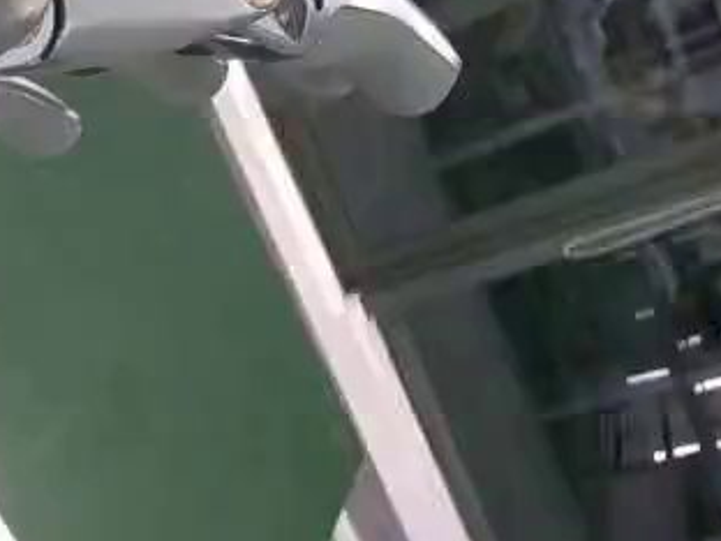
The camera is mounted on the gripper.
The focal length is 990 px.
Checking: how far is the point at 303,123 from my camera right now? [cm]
274.2 centimetres or so.
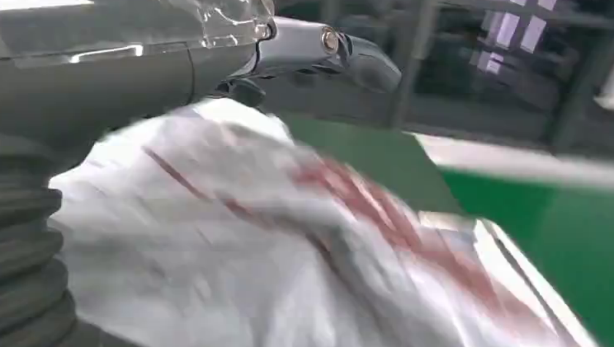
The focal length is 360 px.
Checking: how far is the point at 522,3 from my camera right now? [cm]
231.0 centimetres or so.
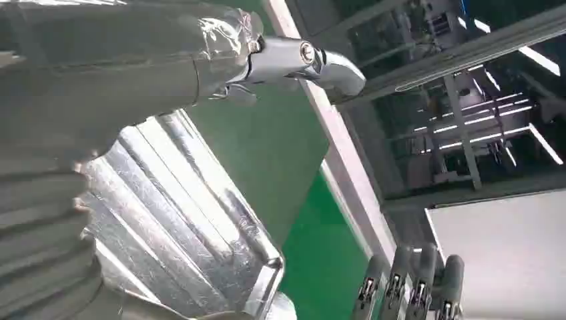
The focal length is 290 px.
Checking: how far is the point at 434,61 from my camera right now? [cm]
226.0 centimetres or so.
